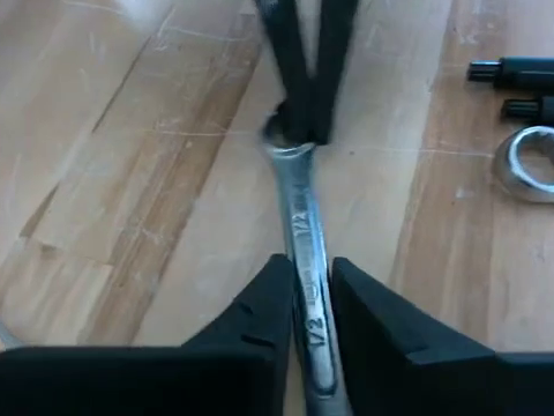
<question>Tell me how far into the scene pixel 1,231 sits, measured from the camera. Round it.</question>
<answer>Approximately 12 centimeters</answer>
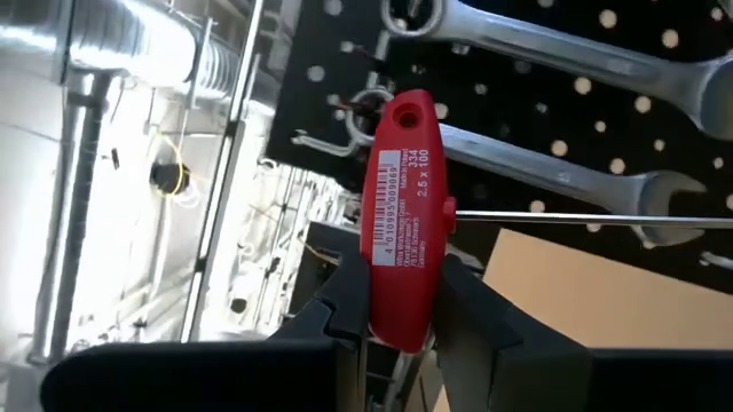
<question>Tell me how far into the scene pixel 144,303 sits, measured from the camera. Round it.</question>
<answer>Approximately 243 centimeters</answer>
